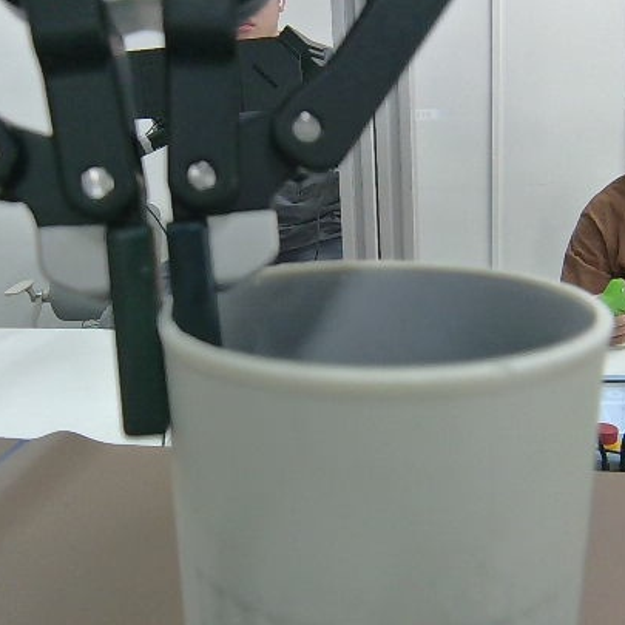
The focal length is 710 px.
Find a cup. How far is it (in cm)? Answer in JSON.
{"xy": [386, 429], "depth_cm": 9.5}
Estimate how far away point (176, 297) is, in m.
0.119
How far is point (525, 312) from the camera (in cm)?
14.6
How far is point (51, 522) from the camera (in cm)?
61.2
